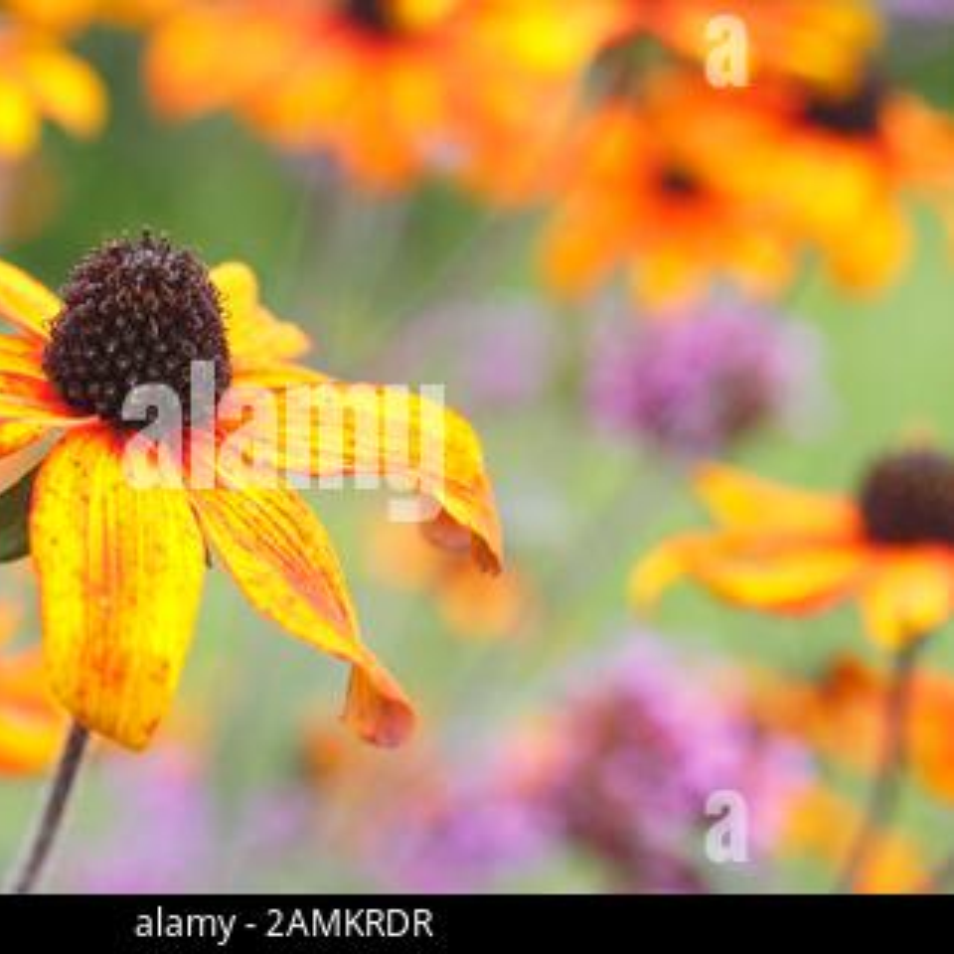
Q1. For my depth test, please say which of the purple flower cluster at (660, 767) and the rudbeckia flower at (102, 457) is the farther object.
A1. The purple flower cluster

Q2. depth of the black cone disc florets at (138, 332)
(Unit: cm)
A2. Approximately 33.2cm

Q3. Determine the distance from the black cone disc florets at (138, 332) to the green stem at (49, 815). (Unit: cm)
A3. Approximately 4.7cm

